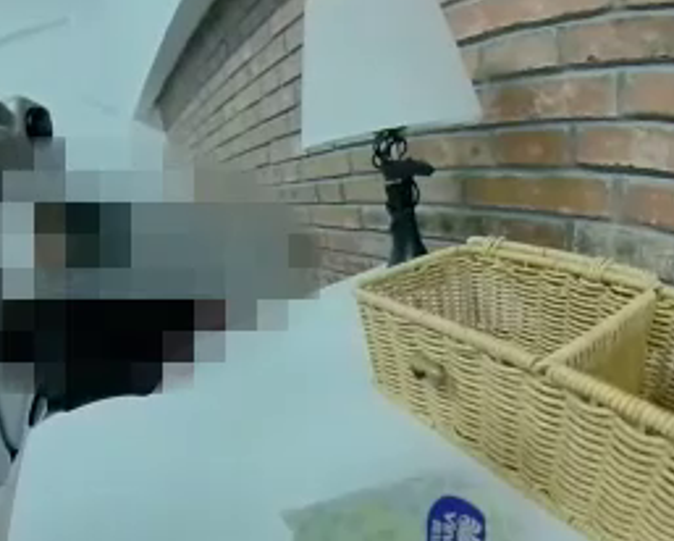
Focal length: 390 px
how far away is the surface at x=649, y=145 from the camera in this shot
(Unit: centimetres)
36.4 cm
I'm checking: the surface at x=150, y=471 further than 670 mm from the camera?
No
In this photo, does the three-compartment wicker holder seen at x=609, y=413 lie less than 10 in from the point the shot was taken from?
Yes
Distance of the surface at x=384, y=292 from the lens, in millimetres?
314 mm
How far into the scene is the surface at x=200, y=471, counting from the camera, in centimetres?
27.4 cm
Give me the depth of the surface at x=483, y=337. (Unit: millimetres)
187 mm
